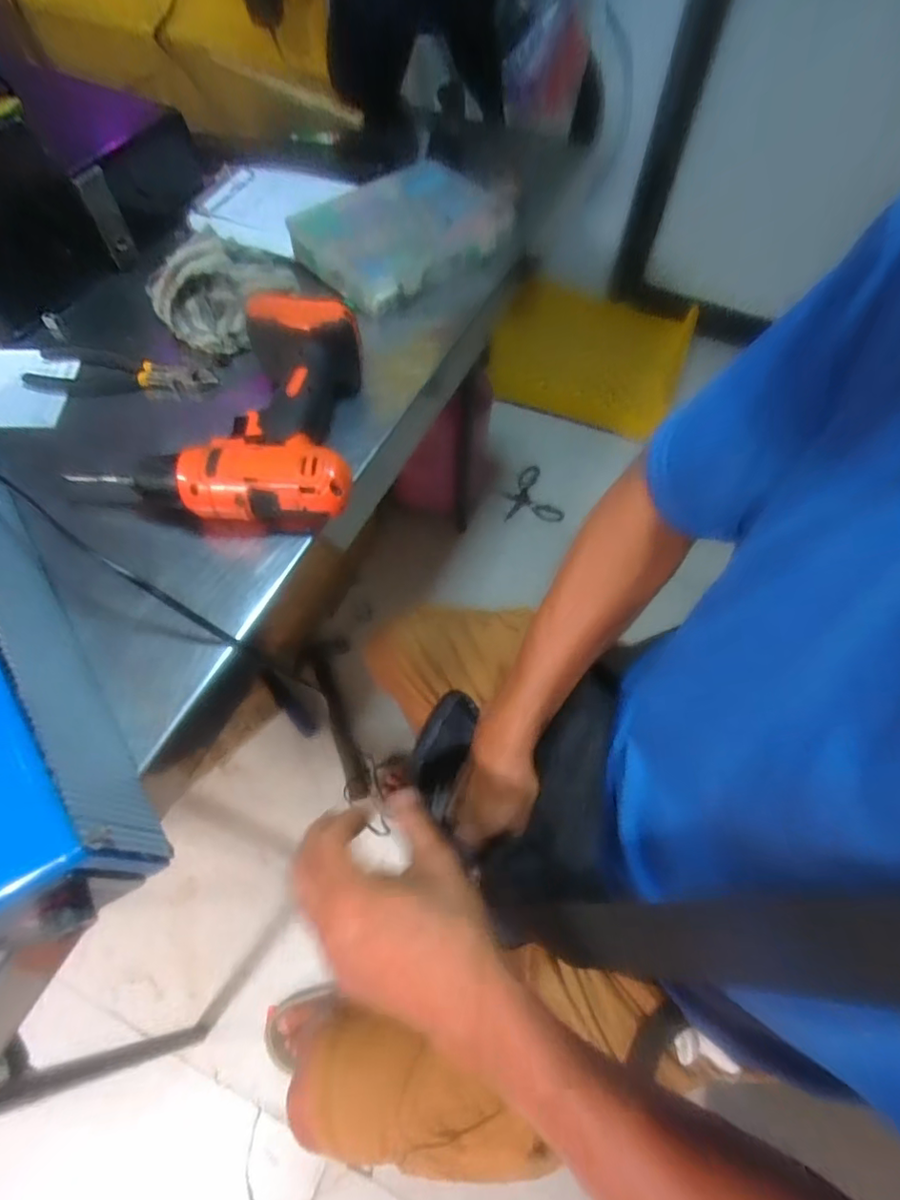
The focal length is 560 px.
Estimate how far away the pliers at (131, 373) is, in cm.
47.6
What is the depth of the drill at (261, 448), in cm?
41.9
